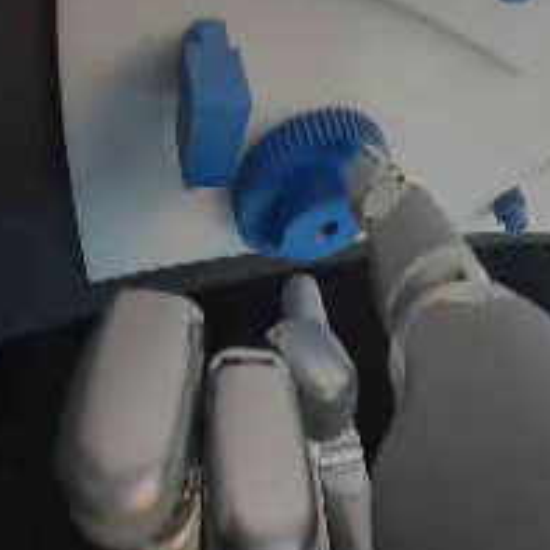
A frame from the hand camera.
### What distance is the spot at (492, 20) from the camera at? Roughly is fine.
9 cm

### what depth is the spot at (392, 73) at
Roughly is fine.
11 cm

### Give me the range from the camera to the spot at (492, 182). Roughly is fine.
19 cm

